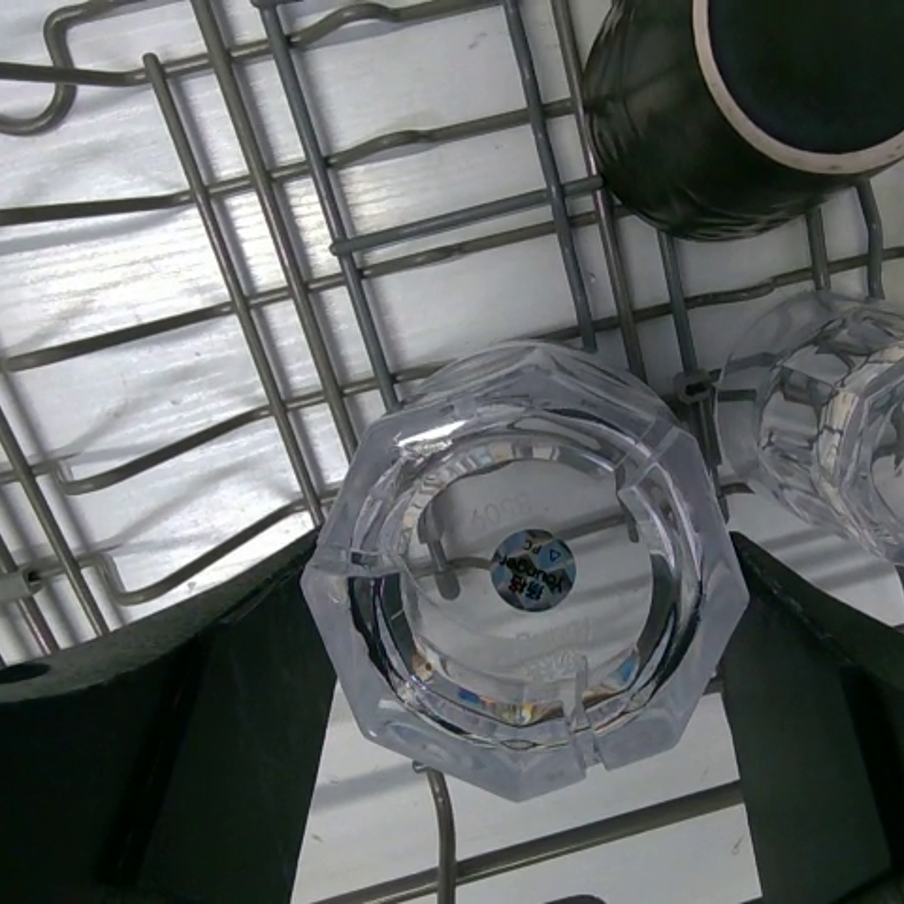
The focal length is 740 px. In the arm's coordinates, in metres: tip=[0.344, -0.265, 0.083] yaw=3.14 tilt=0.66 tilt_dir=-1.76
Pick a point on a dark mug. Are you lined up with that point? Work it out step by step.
Dark mug: pixel (737, 112)
Going straight down, the gripper lands at: (535, 544)
Error right in the image ≈ 0.031 m
Error up in the image ≈ 0.079 m
Image right, in the arm's axes = (cos(yaw), sin(yaw)) = (cos(3.14), sin(3.14)) = (-1.000, 0.002)
Image up, in the arm's axes = (-sin(yaw), cos(yaw)) = (-0.002, -1.000)
Move = error right × image right + error up × image up = 0.031 × (-1.000, 0.002) + 0.079 × (-0.002, -1.000) = (-0.031, -0.079) m
New position = tip + move = (0.344, -0.265) + (-0.031, -0.079) = (0.313, -0.344) m
Length of the move = √((-0.031)² + (-0.079)²) = 0.085 m
Lined up (within 0.02 m)? 0.085 ≥ 0.02, so no
